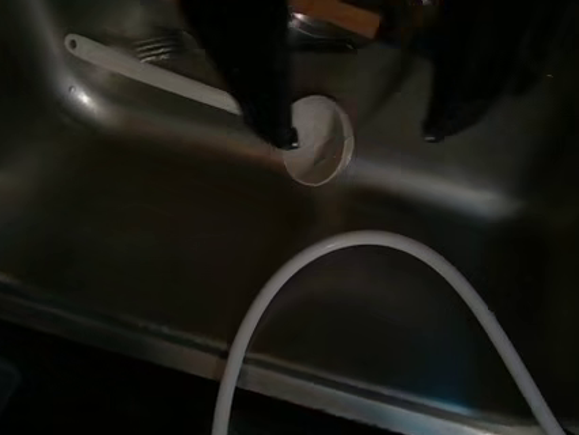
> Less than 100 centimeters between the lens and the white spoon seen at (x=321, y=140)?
Yep.
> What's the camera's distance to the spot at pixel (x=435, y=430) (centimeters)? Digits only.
37.0
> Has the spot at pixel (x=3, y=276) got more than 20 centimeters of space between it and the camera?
Yep.
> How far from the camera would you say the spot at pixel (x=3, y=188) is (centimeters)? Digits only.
42.5
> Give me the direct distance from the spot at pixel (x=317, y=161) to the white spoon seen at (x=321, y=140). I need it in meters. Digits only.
0.017
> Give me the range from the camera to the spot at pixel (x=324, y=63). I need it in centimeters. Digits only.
41.8
